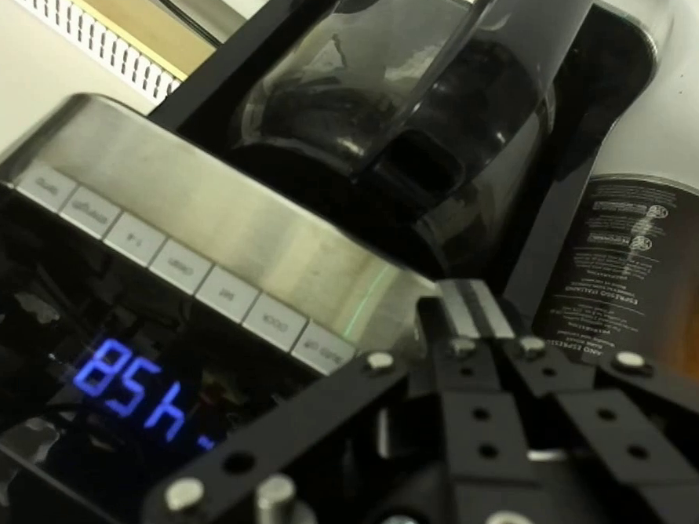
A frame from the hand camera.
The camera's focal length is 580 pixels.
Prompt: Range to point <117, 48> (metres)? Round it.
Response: 0.57 metres.

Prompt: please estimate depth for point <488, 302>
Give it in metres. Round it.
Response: 0.15 metres.

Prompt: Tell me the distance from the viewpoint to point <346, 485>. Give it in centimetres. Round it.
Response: 11 centimetres.

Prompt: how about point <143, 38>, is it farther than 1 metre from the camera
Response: Nope.

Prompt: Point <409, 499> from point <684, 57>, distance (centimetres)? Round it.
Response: 32 centimetres.

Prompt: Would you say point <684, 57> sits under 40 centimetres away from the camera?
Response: Yep.

